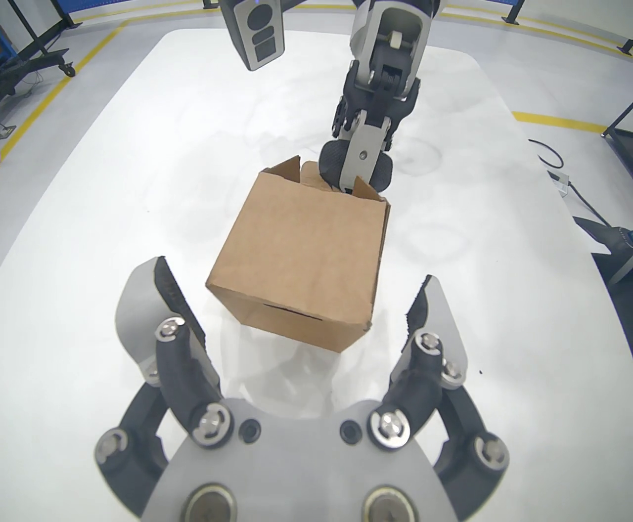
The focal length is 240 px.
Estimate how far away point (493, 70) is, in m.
1.560
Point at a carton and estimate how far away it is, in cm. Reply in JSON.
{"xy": [301, 257], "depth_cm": 11.7}
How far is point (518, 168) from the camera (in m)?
0.283
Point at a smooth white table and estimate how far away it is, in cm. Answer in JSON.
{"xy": [124, 173], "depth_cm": 25.3}
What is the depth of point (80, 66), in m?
1.642
